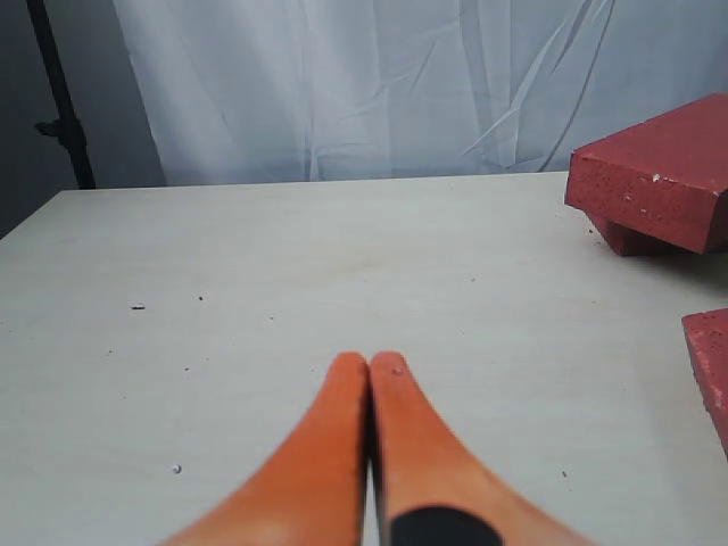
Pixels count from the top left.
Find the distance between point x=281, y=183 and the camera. 69.8 cm
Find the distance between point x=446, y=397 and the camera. 37.1 cm
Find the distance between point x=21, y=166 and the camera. 79.3 cm
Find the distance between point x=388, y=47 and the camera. 65.9 cm
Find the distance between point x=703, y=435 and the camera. 33.4 cm
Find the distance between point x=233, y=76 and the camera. 68.7 cm
